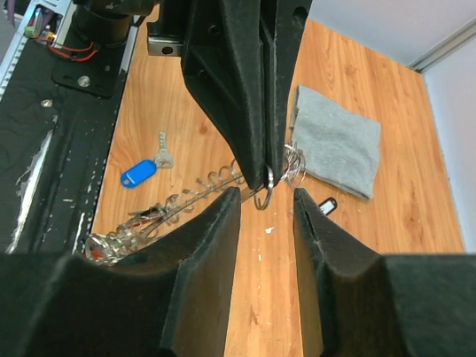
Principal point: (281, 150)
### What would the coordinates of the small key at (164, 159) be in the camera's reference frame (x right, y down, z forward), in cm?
-15.2, 1.2, 45.1

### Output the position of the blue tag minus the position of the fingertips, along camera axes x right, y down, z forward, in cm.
-16.1, 0.3, 28.0

